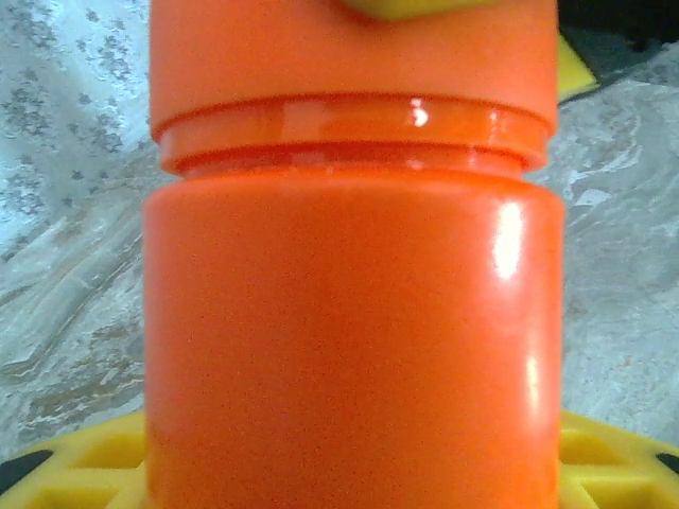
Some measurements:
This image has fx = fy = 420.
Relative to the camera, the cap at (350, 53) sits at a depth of 46mm.
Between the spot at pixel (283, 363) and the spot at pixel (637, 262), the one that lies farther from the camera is the spot at pixel (637, 262).
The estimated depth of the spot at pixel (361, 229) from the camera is 46mm.
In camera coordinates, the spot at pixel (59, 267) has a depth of 417mm.
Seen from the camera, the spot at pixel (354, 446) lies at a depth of 48mm.
